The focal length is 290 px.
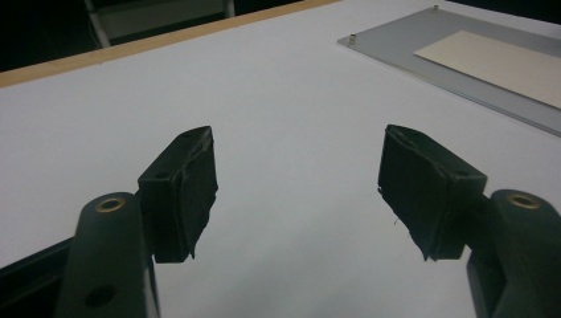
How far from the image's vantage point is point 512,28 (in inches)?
17.86

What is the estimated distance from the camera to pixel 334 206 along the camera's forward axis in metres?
0.20

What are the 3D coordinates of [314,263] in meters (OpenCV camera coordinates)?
(0.019, 0.060, 0.166)

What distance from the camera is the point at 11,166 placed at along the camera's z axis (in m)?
0.22

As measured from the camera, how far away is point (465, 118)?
272 mm

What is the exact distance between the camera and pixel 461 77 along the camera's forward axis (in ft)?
1.09

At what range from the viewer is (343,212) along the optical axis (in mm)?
192

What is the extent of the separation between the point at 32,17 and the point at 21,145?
4.983 ft

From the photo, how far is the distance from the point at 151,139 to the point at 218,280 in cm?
14.4

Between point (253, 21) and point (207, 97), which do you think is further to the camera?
point (253, 21)

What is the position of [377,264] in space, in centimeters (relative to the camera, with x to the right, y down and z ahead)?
(5.6, 6.1, 16.5)

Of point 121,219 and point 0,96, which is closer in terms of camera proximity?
point 121,219

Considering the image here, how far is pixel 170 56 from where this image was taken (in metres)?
0.37

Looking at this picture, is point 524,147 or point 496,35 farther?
point 496,35

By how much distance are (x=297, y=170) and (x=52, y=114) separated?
243 millimetres

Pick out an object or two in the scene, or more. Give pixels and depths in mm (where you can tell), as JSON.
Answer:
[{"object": "clear acrylic plate", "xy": [398, 40]}, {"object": "cream sheet", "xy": [503, 62], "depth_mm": 362}]

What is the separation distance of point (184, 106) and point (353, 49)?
0.24 meters

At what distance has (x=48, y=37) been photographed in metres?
1.36
